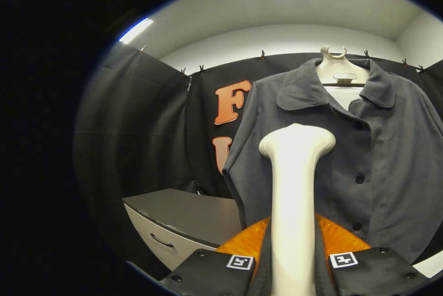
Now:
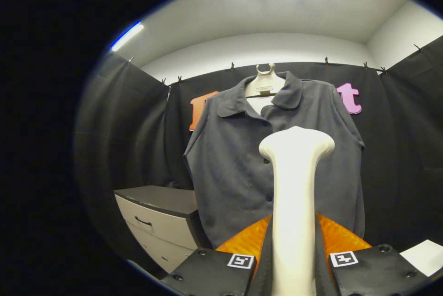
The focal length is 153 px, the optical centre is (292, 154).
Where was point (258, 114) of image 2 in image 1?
[346, 110]
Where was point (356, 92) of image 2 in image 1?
hidden
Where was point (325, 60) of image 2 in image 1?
[365, 53]
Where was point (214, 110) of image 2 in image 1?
[271, 100]
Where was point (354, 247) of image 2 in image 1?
on the gripper
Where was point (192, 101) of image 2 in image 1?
[217, 92]
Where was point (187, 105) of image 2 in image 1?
[211, 96]
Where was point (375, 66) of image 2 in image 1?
[413, 64]
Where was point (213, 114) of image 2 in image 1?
[268, 104]
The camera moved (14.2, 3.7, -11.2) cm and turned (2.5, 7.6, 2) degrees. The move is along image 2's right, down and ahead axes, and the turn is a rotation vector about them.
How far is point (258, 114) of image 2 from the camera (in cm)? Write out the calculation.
Same point in image 1: (346, 110)
Lens distortion: too large to triangulate
Estimated depth ≈ 35.8 cm
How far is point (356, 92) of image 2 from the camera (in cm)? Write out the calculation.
Same point in image 1: hidden, so can't triangulate
Estimated depth ≈ 101.1 cm
